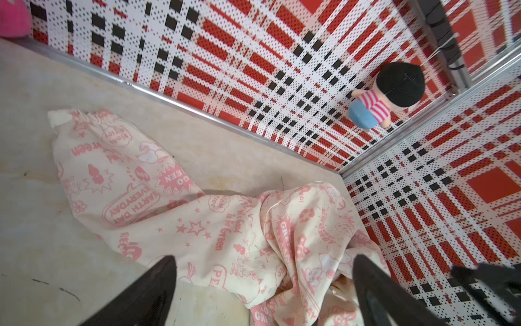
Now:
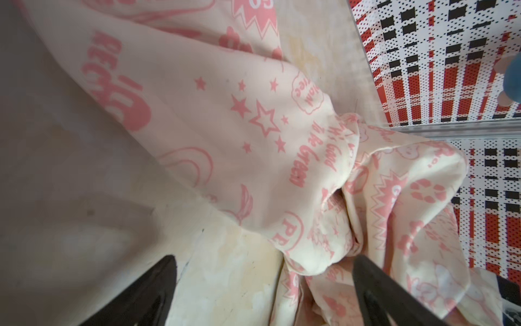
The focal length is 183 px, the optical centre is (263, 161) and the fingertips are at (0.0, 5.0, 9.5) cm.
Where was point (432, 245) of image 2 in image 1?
[323, 244]
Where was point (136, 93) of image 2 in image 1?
[135, 245]
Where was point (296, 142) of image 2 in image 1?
[217, 229]
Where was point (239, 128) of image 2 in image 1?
[182, 238]
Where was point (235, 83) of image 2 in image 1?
[176, 220]
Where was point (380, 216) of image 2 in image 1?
[281, 244]
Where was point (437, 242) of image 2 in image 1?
[328, 241]
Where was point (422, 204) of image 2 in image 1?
[303, 224]
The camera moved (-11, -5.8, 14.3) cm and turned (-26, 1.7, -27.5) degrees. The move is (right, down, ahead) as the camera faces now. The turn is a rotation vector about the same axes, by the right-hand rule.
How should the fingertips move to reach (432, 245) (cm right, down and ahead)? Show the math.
In image 1: (323, 244)
Lens distortion: small
Corrected for the turn = (323, 244) rotated by (26, -1.7, 27.5) degrees = (289, 173)
Parallax in x = 289 - 432 = -143 px
Pixels from centre = 289 - 263 = 26 px
Depth = (focal length × move right - pixels from centre × move ahead) / parallax = (183 × (-11) - 26 × 14.3) / (-143) = (-2013 - 371.8) / (-143) = -2384.8 / (-143) = 16.7 cm
Right of the camera ≈ 15.5 cm
Down from the camera ≈ 7.1 cm
From the fingertips = (right, down, depth) - fingertips = (15.5, 7.1, 16.7) - (0.0, 5.0, 9.5) = (15.5, 2.1, 7.2) cm
Between the fingers? no
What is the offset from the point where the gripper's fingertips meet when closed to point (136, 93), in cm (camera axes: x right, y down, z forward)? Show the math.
In image 1: (135, 245)
Lens distortion: small, but non-square pixels can throw off triangulation
Depth ≈ 8.0 cm
Right of the camera ≈ -5.5 cm
Down from the camera ≈ -2.8 cm
From the fingertips = (right, down, depth) - fingertips = (-5.5, -2.8, 8.0) - (0.0, 5.0, 9.5) = (-5.5, -7.8, -1.5) cm
Between the fingers? no
